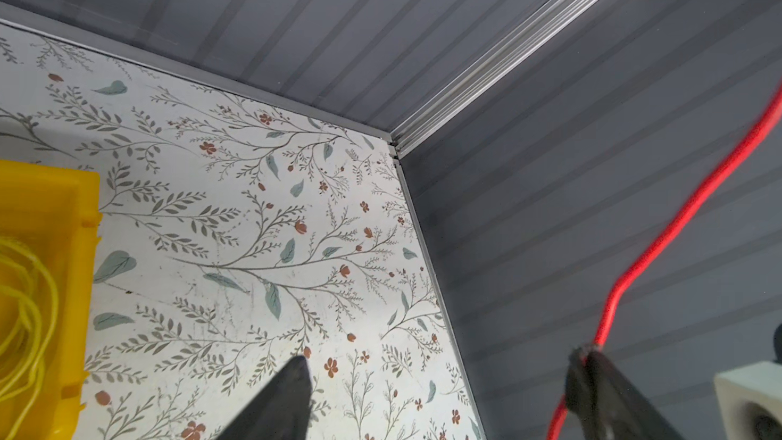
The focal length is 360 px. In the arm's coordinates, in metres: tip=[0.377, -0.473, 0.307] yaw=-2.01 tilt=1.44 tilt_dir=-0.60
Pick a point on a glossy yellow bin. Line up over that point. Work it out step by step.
Glossy yellow bin: pixel (35, 205)
Spot straight below the gripper: below the image
Error right in the image ≈ -0.124 m
Error up in the image ≈ 0.121 m
Image right, in the arm's axes = (cos(yaw), sin(yaw)) = (cos(-2.01), sin(-2.01)) = (-0.425, -0.905)
Image up, in the arm's axes = (-sin(yaw), cos(yaw)) = (0.905, -0.425)
Move = error right · image right + error up · image up = -0.124 · (-0.425, -0.905) + 0.121 · (0.905, -0.425) = (0.162, 0.061) m
Goal = tip + move = (0.377, -0.473) + (0.162, 0.061) = (0.539, -0.412) m
Distance to move = √(0.162² + 0.061²) = 0.173 m
Lined up already (within 0.02 m)? 0.173 ≥ 0.02, so no
